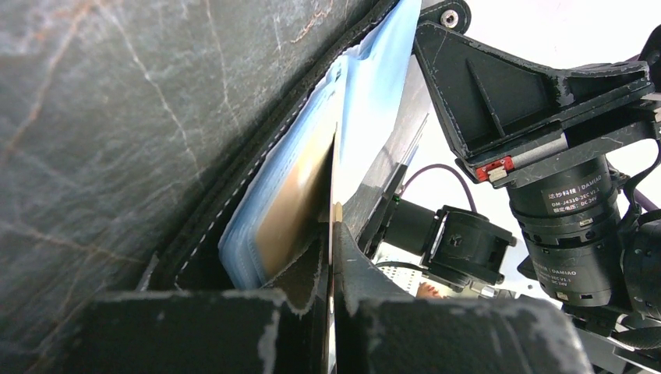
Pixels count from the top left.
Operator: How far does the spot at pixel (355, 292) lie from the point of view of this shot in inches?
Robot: About 3.0 in.
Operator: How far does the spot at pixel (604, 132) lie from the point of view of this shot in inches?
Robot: About 7.0 in.
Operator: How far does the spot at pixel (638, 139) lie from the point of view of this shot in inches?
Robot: About 6.7 in.
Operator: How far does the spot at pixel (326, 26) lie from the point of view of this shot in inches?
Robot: About 3.8 in.
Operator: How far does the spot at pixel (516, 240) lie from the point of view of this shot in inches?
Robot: About 15.3 in.
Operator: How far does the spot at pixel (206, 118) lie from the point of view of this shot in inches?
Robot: About 2.5 in.
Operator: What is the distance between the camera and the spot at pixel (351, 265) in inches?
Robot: About 3.8 in.
